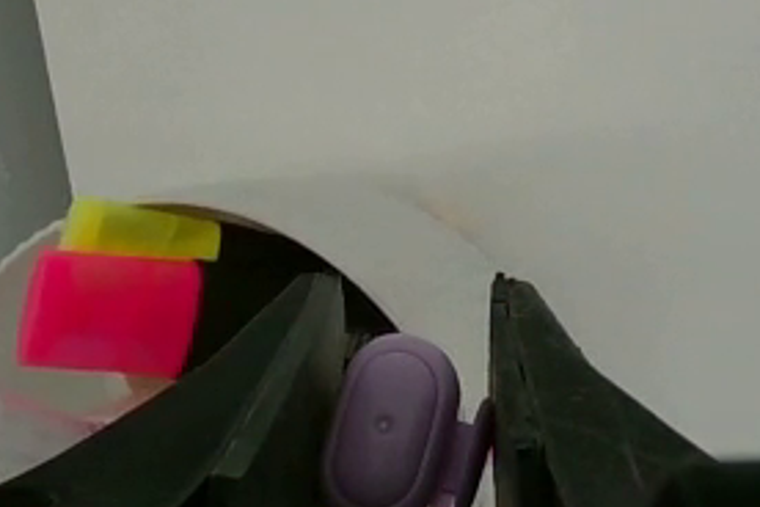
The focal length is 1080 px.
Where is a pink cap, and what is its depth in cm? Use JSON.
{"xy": [100, 312], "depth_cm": 22.2}
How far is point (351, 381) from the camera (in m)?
0.13
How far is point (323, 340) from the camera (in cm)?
13.0
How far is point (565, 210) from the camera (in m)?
0.30
